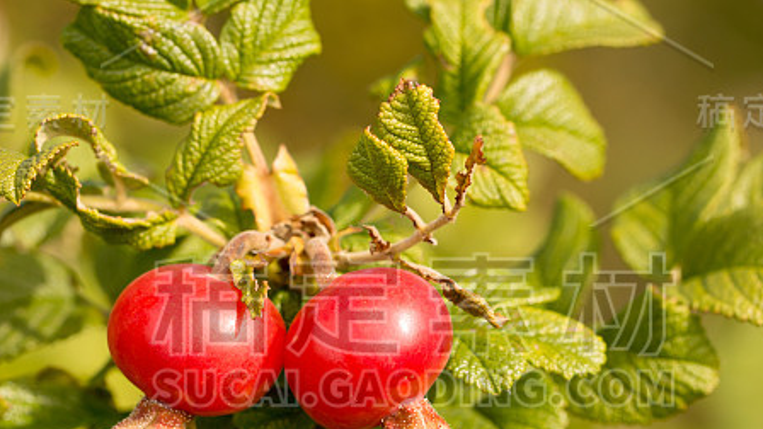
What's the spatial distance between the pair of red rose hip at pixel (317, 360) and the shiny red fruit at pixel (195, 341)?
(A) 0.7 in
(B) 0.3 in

(A)

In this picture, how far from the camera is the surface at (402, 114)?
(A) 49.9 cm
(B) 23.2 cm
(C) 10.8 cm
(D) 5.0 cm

(B)

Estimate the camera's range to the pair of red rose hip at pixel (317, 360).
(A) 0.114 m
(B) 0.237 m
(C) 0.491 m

(B)

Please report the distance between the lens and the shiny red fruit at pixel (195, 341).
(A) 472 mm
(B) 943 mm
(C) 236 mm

(C)

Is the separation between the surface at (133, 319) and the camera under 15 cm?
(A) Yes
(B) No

(B)

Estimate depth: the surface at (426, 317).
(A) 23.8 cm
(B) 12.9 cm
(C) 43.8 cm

(A)

